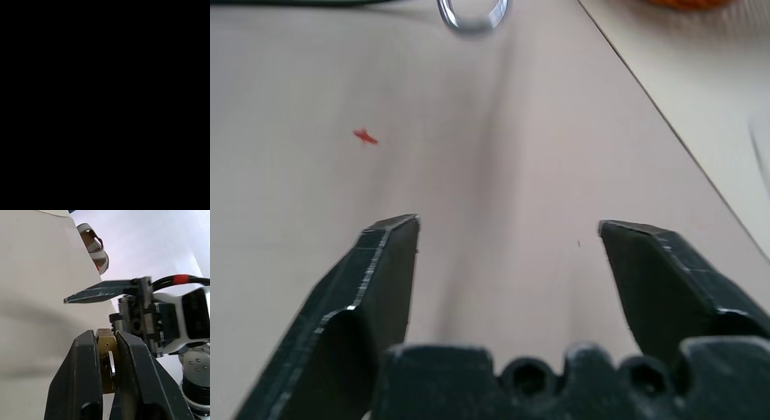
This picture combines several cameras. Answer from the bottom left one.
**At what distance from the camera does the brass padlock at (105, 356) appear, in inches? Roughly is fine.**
3 inches

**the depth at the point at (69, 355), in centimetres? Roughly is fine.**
8 centimetres

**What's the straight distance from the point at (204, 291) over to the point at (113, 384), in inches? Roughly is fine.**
5 inches

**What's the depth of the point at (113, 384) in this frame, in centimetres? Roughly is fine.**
8 centimetres

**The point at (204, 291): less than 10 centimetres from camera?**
no

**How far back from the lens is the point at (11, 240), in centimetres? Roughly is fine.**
31 centimetres

